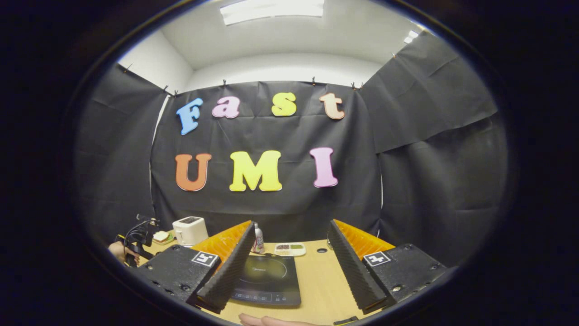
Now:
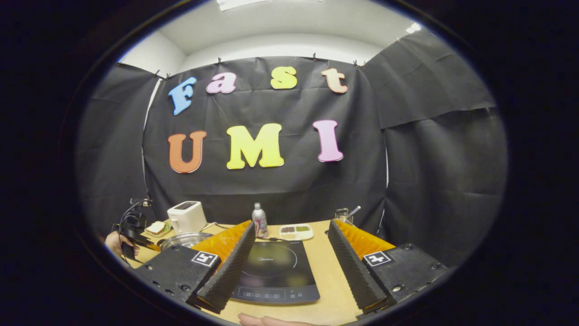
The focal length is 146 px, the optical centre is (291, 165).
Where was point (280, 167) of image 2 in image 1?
[278, 191]
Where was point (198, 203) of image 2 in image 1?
[201, 219]
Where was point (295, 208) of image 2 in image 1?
[291, 229]
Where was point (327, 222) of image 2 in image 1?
[320, 241]
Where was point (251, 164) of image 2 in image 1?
[252, 187]
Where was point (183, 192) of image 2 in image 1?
[188, 208]
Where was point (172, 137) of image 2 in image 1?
[179, 157]
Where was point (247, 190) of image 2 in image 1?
[248, 211]
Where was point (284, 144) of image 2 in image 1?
[283, 170]
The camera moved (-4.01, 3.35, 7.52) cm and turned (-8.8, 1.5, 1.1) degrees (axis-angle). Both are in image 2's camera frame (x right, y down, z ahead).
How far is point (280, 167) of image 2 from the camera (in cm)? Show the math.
In image 1: (278, 191)
Lens distortion: small
Without the rotation = (278, 191) rotated by (8.8, -1.5, -1.1) degrees = (275, 169)
Parallax in x = 275 - 280 = -5 px, too small to triangulate
Estimated depth: about 90.8 cm
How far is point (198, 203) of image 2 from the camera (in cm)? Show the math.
In image 1: (201, 219)
Lens distortion: too large to triangulate
Estimated depth: about 67.1 cm
